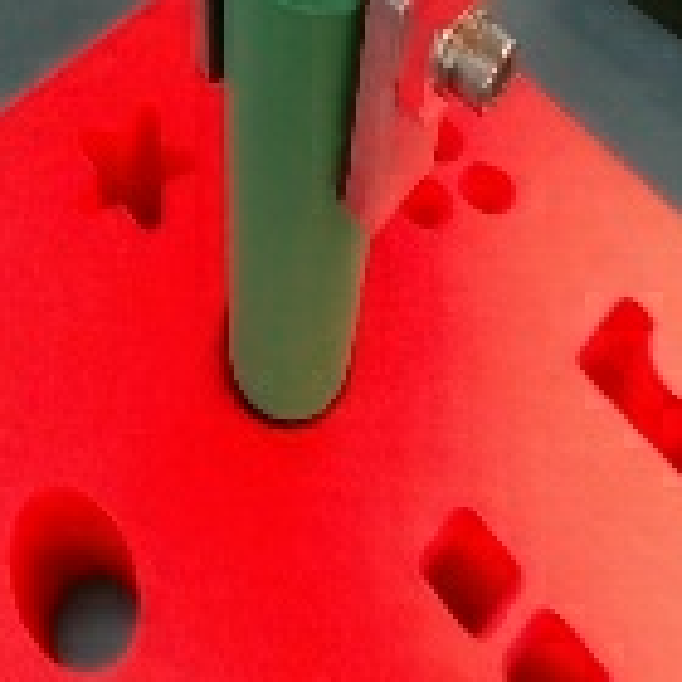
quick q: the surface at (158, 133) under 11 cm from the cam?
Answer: No
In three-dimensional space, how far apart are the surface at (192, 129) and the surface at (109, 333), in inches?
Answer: ~2.3 in
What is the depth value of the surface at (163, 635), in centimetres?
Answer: ~17.3 cm
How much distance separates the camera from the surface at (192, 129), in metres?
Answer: ~0.232 m
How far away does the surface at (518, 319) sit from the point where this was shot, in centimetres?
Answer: ~21.7 cm
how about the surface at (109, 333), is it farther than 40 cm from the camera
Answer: No
